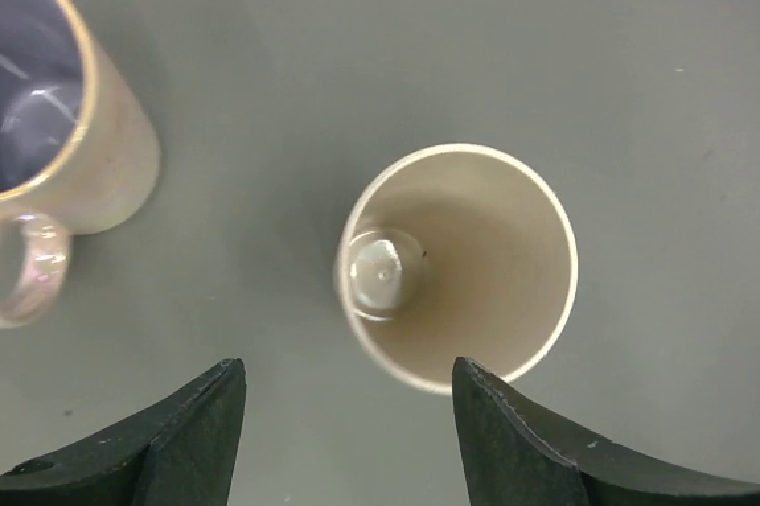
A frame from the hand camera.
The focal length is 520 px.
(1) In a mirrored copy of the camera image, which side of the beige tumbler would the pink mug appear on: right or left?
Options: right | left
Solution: right
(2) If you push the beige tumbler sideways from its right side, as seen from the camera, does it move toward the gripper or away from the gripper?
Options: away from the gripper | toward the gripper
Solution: toward the gripper
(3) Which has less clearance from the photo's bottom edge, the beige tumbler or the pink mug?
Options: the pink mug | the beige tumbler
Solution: the beige tumbler
